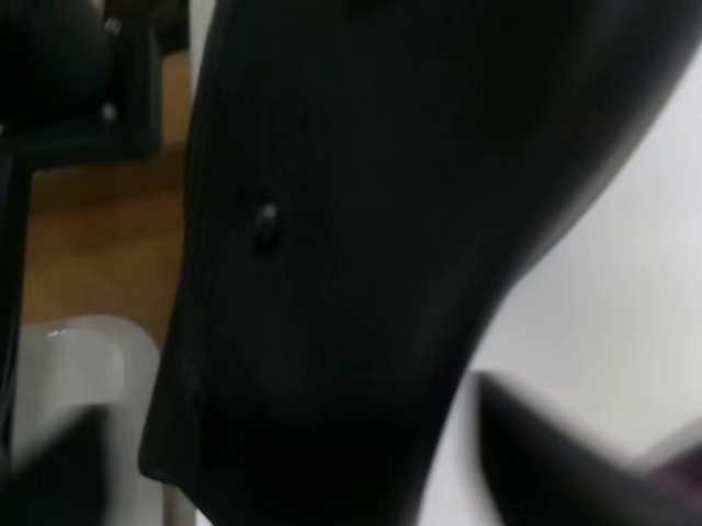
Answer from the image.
### how far away is point (597, 362) from the camera in this shot
15.2 inches

### Tell me how far into the scene point (660, 304) sits, measured from the camera.
15.6 inches

### How far off is point (629, 285) from whoever took this picture?
15.8 inches

### Depth reading at point (679, 415)?
14.6 inches

### 40 inches — is point (622, 363) closer than that to the camera?
Yes

### Estimate how far point (588, 330) lies from point (679, 415) in the physical scene.
2.6 inches

### Along the viewing direction, how far away is point (588, 330)?
15.5 inches

### Please give distance of point (622, 363) from point (52, 379).
13.2 inches

